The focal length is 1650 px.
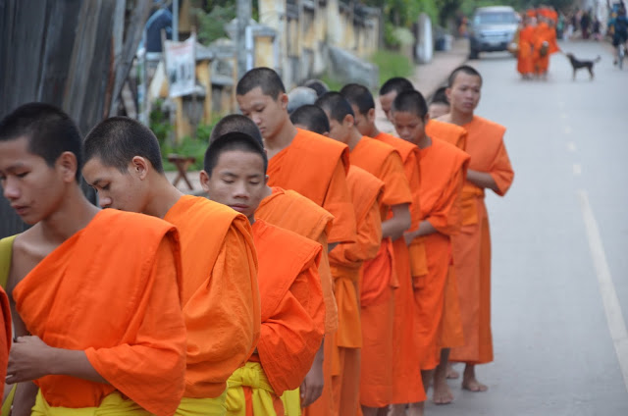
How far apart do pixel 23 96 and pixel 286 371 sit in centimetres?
282

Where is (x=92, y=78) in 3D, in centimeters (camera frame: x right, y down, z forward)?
(-124, -72, 920)

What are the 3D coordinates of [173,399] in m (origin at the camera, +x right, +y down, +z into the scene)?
(-0.40, 0.54, 4.67)

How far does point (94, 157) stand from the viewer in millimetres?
5297

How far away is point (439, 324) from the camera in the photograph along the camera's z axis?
10.8 metres

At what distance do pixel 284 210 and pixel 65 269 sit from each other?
8.00ft

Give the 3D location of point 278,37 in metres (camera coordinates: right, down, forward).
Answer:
(-0.59, -2.82, 27.29)

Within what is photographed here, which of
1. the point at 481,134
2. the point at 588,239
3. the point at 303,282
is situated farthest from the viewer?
the point at 588,239

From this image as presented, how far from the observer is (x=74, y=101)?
8.96 meters

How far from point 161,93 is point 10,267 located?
20.6m

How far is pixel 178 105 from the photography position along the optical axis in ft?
78.0

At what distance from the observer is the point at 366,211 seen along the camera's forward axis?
28.2 ft

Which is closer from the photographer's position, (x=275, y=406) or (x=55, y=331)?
(x=55, y=331)

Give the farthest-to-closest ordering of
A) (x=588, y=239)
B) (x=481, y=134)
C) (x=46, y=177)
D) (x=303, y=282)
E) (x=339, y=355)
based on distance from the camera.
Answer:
(x=588, y=239)
(x=481, y=134)
(x=339, y=355)
(x=303, y=282)
(x=46, y=177)

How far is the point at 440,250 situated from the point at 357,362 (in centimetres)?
233

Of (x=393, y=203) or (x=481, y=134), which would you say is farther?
(x=481, y=134)

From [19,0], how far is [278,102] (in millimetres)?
1378

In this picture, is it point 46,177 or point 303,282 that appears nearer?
point 46,177

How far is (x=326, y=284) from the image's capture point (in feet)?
22.3

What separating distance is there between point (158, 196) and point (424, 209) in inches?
214

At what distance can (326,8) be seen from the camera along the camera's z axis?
1566 inches

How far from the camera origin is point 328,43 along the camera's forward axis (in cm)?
3982

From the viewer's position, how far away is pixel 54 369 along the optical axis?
4.38 meters
